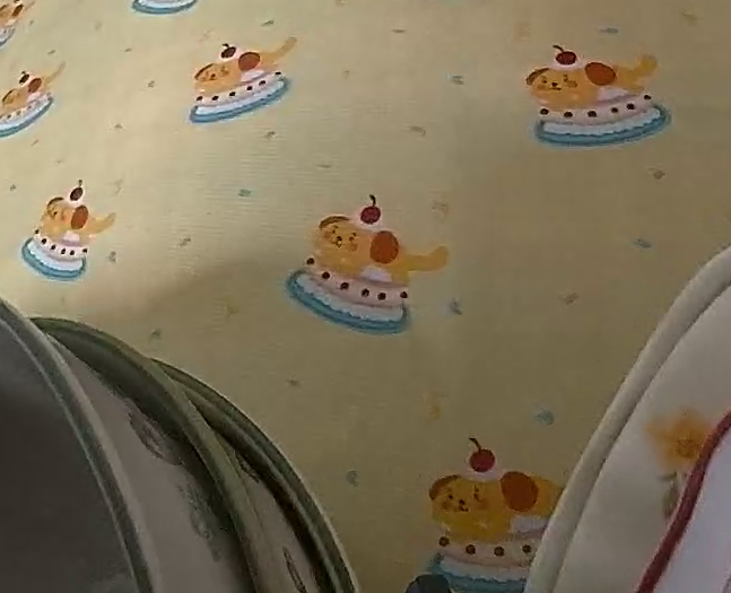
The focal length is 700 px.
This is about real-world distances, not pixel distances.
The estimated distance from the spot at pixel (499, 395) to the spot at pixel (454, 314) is 24 mm.
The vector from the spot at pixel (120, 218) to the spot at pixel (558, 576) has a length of 181 mm.
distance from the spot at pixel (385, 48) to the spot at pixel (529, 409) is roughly 122 mm
